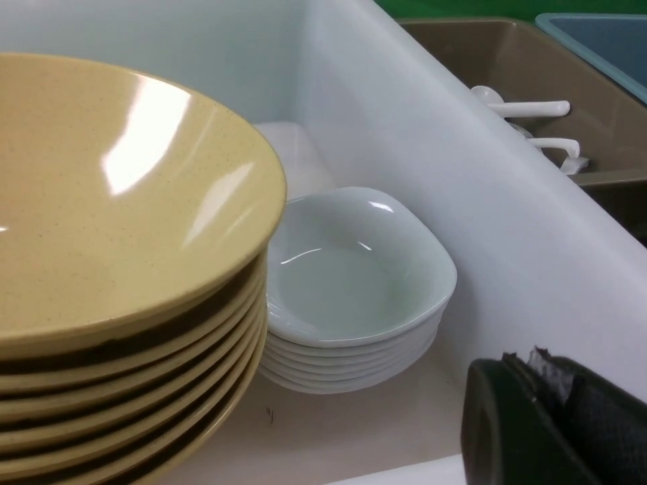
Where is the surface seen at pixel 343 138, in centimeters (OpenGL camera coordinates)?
(1.7, 9.3, -54.3)

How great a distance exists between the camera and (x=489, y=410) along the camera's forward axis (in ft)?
0.34

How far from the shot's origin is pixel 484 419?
0.11 meters

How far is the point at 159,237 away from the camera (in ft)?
1.05

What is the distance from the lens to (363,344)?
31.4 cm

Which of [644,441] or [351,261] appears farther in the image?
[351,261]

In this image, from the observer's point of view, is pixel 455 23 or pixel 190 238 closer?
pixel 190 238

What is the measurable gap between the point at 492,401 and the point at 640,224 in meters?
0.47

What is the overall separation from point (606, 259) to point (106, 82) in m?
0.28

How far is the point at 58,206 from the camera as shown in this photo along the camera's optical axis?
33.5 cm

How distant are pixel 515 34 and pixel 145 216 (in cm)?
49.8

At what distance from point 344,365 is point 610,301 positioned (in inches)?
5.13

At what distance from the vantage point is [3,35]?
0.50 meters

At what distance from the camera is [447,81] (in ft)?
1.36

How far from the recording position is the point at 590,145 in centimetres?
59.6

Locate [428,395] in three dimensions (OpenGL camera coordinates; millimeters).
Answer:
(66, -97, -391)

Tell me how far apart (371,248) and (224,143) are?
0.429 ft

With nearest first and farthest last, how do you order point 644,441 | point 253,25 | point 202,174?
point 644,441 → point 202,174 → point 253,25

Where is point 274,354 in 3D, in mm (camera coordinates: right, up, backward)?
(-26, -61, -327)

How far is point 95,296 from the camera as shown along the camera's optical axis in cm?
30.5

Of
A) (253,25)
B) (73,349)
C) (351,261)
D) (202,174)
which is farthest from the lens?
(253,25)

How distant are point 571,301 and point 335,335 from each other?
117 mm

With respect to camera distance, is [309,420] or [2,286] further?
[309,420]
